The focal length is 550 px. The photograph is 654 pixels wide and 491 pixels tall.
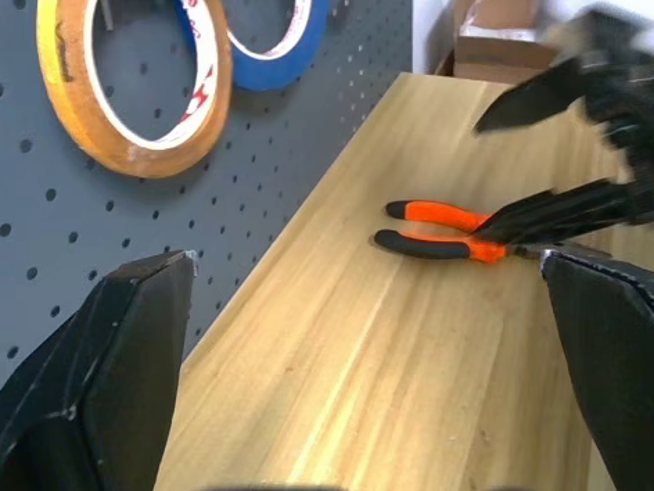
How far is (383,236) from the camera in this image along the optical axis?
41.4 cm

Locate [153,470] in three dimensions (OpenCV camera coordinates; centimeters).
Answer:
(-2.5, 3.3, 8.1)

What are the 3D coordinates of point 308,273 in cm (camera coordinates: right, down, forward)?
(-1.3, 2.0, 40.0)

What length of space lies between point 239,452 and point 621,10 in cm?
27.1

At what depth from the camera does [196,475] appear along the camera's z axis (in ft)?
0.949

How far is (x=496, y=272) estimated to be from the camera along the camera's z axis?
393 mm

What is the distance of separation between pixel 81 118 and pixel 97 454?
17.8cm

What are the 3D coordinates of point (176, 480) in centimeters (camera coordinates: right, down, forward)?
(-7.8, 12.2, 28.7)

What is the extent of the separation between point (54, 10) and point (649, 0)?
0.218 metres

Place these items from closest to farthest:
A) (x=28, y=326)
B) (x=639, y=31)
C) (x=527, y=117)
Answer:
(x=639, y=31)
(x=28, y=326)
(x=527, y=117)

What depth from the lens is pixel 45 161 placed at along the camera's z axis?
0.715 feet

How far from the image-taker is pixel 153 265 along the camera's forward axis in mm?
89

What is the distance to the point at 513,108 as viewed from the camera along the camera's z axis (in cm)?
30.5

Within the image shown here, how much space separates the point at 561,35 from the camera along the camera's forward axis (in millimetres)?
204

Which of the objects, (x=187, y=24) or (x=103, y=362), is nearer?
(x=103, y=362)

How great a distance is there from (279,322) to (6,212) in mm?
194

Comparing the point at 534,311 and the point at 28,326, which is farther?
the point at 534,311

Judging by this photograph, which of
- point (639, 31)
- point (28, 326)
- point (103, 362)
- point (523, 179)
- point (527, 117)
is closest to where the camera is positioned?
point (103, 362)

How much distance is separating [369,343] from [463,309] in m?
0.069

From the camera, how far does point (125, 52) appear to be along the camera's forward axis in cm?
24.1

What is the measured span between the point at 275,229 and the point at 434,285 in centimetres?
12.6

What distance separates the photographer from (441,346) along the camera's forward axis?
0.348 metres
